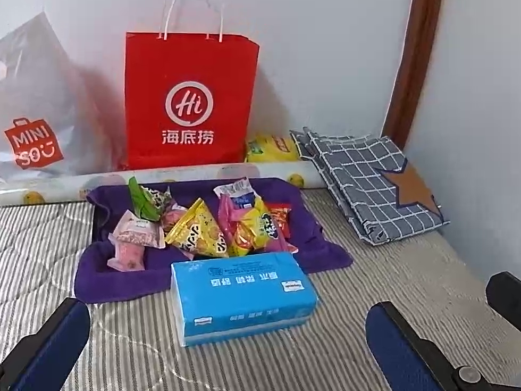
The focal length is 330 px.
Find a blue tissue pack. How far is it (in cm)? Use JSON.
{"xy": [237, 296], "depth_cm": 34.6}
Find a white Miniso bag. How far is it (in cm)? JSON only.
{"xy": [28, 109], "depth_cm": 43.4}
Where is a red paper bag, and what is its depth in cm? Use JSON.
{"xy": [187, 85], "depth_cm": 53.8}
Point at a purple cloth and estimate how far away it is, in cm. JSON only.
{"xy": [95, 282], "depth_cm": 37.0}
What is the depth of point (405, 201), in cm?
62.5
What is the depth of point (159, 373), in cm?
31.5
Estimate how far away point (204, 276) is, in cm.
36.2
